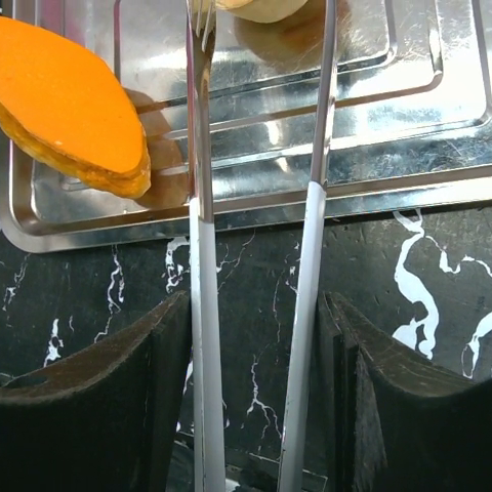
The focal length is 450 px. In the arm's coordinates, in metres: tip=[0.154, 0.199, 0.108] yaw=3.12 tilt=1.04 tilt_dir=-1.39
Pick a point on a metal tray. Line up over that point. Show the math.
Metal tray: at (466, 110)
Spot straight below the gripper: (316, 304)
Offset right in the picture ≈ 0.081 m
Offset up in the picture ≈ 0.099 m
Picture right, in the arm's axes = (cos(yaw), sin(yaw)) = (cos(3.12), sin(3.12)) = (-1.000, 0.022)
Picture up, in the arm's axes = (-sin(yaw), cos(yaw)) = (-0.022, -1.000)
Move = offset right × picture right + offset up × picture up = 0.081 × (-1.000, 0.022) + 0.099 × (-0.022, -1.000) = (-0.083, -0.097) m
Target = tip + move = (0.154, 0.199) + (-0.083, -0.097) = (0.071, 0.102) m
Distance to move = √((-0.083)² + (-0.097)²) = 0.128 m
Lined up to begin with (within 0.02 m)? 0.128 ≥ 0.02, so no
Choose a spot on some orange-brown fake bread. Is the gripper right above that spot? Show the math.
Orange-brown fake bread: at (49, 89)
Spot straight below the gripper: (316, 304)
Offset right in the picture ≈ -0.135 m
Offset up in the picture ≈ 0.116 m
Picture right, in the arm's axes = (cos(yaw), sin(yaw)) = (cos(3.12), sin(3.12)) = (-1.000, 0.022)
Picture up, in the arm's axes = (-sin(yaw), cos(yaw)) = (-0.022, -1.000)
Move = offset right × picture right + offset up × picture up = -0.135 × (-1.000, 0.022) + 0.116 × (-0.022, -1.000) = (0.132, -0.119) m
Target = tip + move = (0.154, 0.199) + (0.132, -0.119) = (0.286, 0.080) m
Distance to move = √(0.132² + (-0.119)²) = 0.178 m
Lined up (within 0.02 m)? 0.178 ≥ 0.02, so no
